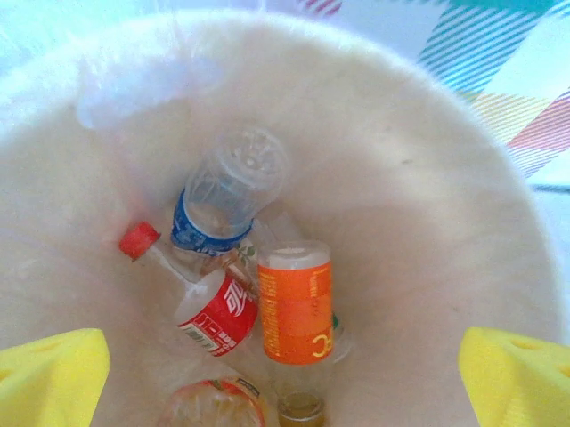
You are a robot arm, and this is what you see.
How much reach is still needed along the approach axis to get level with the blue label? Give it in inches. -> 7.4
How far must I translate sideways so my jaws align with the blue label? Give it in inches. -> left: 3.1
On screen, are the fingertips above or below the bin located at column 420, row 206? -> Below.
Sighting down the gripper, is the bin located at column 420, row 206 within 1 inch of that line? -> No.
